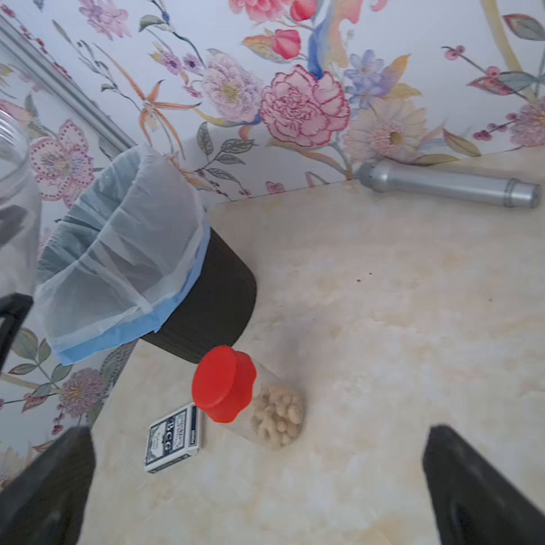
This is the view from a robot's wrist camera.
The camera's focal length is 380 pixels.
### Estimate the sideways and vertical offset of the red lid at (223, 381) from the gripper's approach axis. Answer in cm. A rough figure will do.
left: 4 centimetres, down: 21 centimetres

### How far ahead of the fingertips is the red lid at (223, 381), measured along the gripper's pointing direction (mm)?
227 millimetres

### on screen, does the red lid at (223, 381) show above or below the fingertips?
above

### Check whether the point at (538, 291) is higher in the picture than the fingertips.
yes

